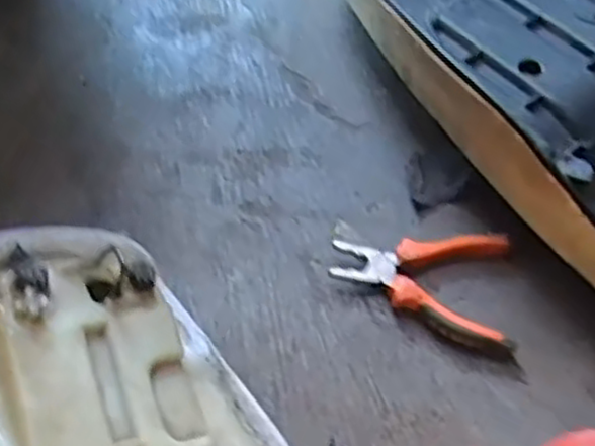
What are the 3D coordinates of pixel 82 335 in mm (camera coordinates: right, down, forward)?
(-151, 79, 506)

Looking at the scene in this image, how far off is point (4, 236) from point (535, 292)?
437mm

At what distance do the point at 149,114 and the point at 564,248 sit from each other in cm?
39.7

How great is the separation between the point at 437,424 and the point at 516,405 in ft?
0.21

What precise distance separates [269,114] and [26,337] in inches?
13.17

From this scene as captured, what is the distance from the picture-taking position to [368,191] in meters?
0.67

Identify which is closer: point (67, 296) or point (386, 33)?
point (67, 296)

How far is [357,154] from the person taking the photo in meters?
0.69

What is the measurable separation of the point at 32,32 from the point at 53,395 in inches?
17.28

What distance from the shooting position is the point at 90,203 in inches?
26.01

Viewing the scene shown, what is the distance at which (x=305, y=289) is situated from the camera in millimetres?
621

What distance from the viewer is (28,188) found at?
0.67m

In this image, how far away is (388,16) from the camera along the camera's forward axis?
64.7 cm

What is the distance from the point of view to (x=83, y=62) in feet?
2.44

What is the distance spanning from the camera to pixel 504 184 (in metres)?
0.60

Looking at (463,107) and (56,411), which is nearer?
(56,411)

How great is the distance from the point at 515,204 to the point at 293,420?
0.25m

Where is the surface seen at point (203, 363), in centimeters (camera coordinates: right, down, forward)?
(-7.4, 11.1, 57.4)

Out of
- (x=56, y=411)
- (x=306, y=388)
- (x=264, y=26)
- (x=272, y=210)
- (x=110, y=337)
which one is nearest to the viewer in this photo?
(x=56, y=411)

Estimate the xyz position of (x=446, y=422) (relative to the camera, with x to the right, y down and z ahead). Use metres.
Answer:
(0.114, 0.153, 0.572)

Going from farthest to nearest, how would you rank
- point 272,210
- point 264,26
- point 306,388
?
1. point 264,26
2. point 272,210
3. point 306,388

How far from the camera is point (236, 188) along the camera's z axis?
67.2 cm
